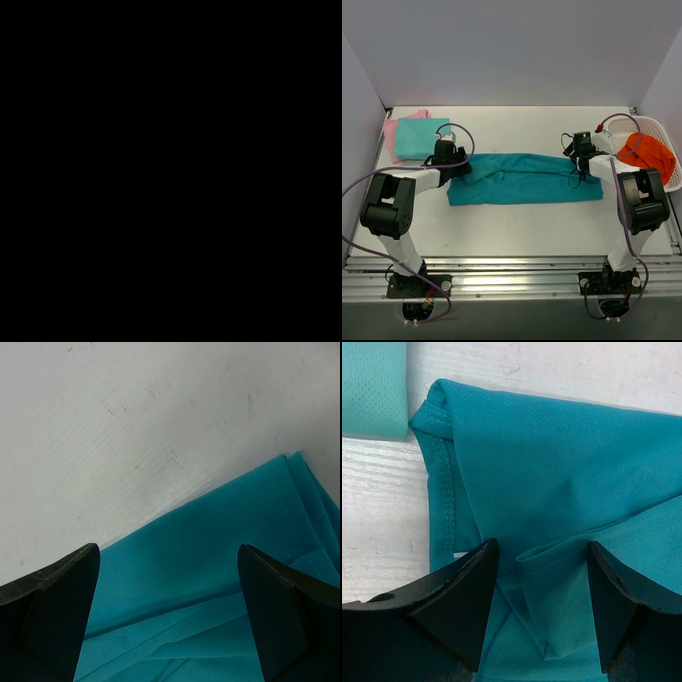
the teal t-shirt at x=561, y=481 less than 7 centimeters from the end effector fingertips yep
